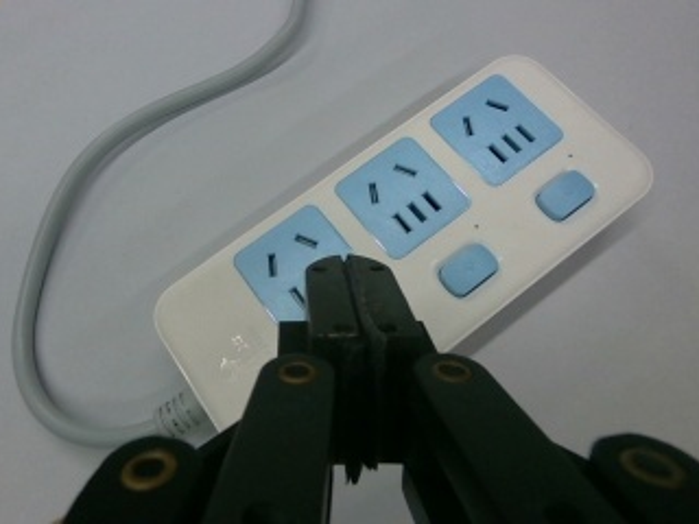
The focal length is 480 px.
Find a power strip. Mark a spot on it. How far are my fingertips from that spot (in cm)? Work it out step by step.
Where the fingertips would meet: at (346, 293), depth ≈ 11.4 cm
Power strip: at (494, 182), depth ≈ 15.9 cm
Ahead = object depth − fingertip depth = 15.9 − 11.4 = 4.5 cm
Right of the fingertips ≈ 5.4 cm
Down from the fingertips ≈ -3.4 cm
Straight-line distance = √(ahead² + right² + down²) = √(4.5² + 5.4² + (-3.4)²) = 7.8 cm
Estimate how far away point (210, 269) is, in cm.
15.8
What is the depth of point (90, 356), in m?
0.182
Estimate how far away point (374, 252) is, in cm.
15.5
